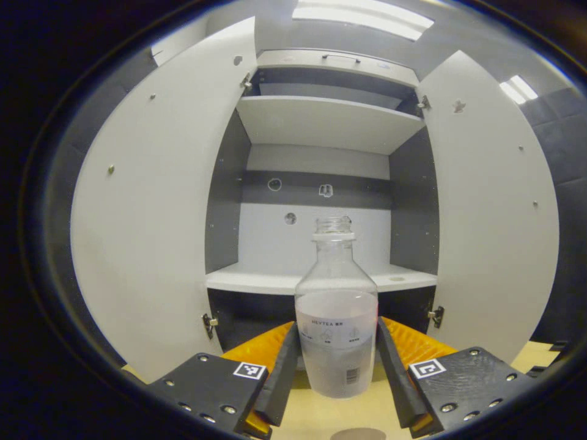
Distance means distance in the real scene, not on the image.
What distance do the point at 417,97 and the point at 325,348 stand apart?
0.658m

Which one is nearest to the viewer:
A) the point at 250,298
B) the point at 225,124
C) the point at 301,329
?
the point at 301,329

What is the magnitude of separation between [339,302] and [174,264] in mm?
240

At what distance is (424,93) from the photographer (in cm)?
33.9

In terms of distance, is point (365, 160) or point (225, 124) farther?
point (365, 160)

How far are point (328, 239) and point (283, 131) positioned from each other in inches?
20.82

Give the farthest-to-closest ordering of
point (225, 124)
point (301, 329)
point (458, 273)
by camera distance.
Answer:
point (225, 124) → point (458, 273) → point (301, 329)

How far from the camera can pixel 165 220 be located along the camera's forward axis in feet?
0.718

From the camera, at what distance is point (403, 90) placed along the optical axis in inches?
15.99

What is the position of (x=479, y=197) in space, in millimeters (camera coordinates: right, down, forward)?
(308, -47, 217)

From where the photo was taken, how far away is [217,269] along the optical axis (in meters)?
0.409

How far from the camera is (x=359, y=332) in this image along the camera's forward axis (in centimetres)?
9.6

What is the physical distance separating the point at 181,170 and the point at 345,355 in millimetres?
308

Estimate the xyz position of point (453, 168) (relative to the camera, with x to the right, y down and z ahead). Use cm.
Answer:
(31.4, -12.4, 28.4)

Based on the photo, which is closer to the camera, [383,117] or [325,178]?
[383,117]

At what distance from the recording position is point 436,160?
1.111ft

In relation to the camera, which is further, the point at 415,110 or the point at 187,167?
the point at 415,110

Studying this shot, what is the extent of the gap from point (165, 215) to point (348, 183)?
1.725 ft

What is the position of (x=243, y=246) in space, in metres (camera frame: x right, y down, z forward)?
(-0.153, 0.088, 0.569)

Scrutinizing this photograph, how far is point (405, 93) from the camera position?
0.425m

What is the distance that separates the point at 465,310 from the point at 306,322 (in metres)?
0.327

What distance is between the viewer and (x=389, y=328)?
104 mm

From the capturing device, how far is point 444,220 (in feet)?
1.029
